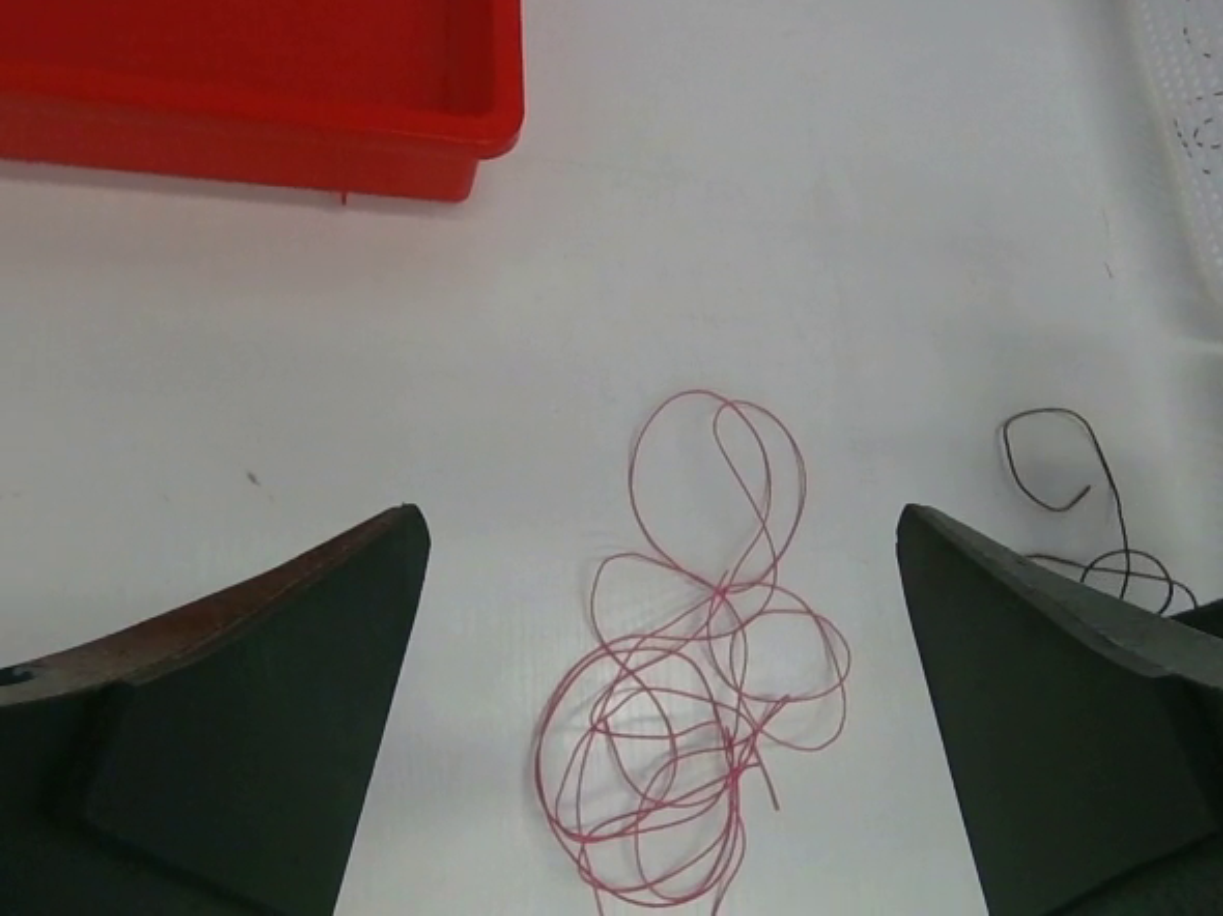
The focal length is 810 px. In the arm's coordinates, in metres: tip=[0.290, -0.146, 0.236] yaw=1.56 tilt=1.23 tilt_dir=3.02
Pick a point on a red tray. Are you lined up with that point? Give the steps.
Red tray: pixel (301, 54)
Going straight down, the gripper lands at: (480, 636)
Offset right in the picture ≈ -0.108 m
Offset up in the picture ≈ 0.284 m
Picture right, in the arm's axes = (cos(yaw), sin(yaw)) = (cos(1.56), sin(1.56)) = (0.011, 1.000)
Picture up, in the arm's axes = (-sin(yaw), cos(yaw)) = (-1.000, 0.011)
Move = offset right × picture right + offset up × picture up = -0.108 × (0.011, 1.000) + 0.284 × (-1.000, 0.011) = (-0.285, -0.105) m
Goal = tip + move = (0.290, -0.146) + (-0.285, -0.105) = (0.005, -0.251) m
Length of the move = √((-0.285)² + (-0.105)²) = 0.304 m
Lined up (within 0.02 m)? 0.304 ≥ 0.02, so no
